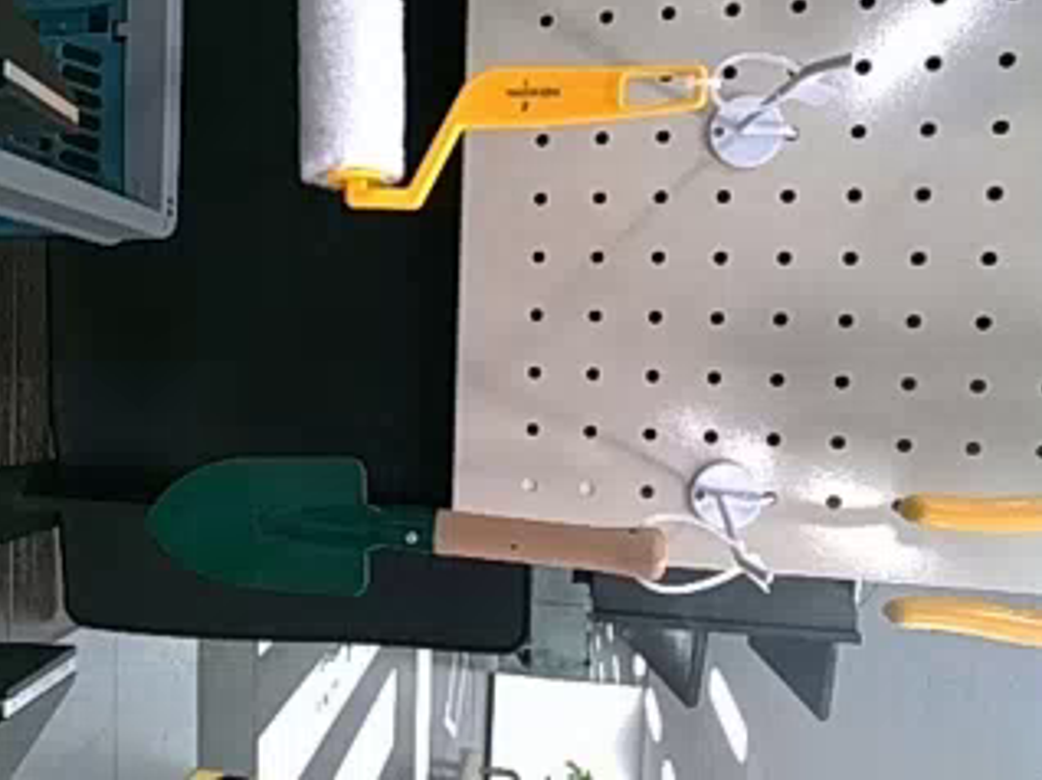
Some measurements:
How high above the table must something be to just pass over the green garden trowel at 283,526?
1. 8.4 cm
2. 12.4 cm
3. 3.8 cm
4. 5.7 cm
2. 12.4 cm
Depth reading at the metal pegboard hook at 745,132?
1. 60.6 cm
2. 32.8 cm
2. 32.8 cm
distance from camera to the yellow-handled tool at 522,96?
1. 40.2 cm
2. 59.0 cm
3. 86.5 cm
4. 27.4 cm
4. 27.4 cm
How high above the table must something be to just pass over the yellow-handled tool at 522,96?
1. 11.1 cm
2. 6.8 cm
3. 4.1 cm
1. 11.1 cm
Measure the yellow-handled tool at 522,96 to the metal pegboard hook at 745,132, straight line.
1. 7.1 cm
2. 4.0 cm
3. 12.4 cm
3. 12.4 cm
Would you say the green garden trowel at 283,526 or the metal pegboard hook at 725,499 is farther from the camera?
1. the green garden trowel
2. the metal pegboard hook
2. the metal pegboard hook
